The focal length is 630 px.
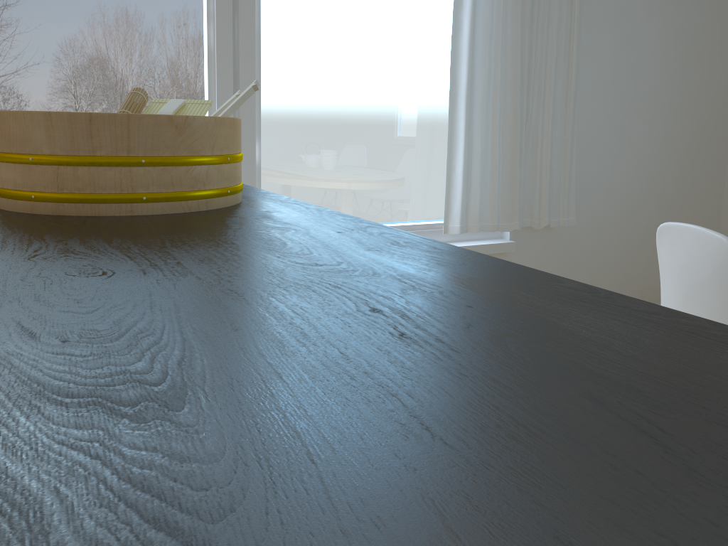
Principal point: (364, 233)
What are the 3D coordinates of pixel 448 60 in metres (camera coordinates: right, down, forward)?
(0.39, -0.79, 2.90)

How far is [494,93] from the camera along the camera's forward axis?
281 centimetres

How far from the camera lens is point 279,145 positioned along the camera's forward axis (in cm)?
257

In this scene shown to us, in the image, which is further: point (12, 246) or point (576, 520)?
point (12, 246)

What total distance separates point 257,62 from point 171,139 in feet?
5.53

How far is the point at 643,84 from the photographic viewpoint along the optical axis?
340cm

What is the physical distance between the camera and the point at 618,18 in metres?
3.24

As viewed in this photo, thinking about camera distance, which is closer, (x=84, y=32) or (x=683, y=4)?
(x=84, y=32)

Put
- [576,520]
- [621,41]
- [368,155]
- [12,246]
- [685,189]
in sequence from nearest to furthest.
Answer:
[576,520]
[12,246]
[368,155]
[621,41]
[685,189]

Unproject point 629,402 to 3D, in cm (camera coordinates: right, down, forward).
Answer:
(13, 8, 30)

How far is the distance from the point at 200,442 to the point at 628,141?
3549 millimetres

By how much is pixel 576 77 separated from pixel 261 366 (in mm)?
3057

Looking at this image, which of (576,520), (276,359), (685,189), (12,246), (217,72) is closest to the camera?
(576,520)

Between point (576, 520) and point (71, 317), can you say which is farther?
point (71, 317)

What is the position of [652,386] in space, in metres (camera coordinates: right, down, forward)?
(0.15, 0.08, 0.32)

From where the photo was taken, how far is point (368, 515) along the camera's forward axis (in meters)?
0.21

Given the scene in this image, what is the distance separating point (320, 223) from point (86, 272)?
0.35 metres

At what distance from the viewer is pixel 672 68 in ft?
11.4

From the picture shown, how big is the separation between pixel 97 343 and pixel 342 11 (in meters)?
2.46

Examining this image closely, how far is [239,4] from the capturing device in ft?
7.80

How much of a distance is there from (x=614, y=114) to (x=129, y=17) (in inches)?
95.5

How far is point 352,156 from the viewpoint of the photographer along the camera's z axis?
2741 mm

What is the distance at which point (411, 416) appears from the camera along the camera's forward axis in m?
0.28
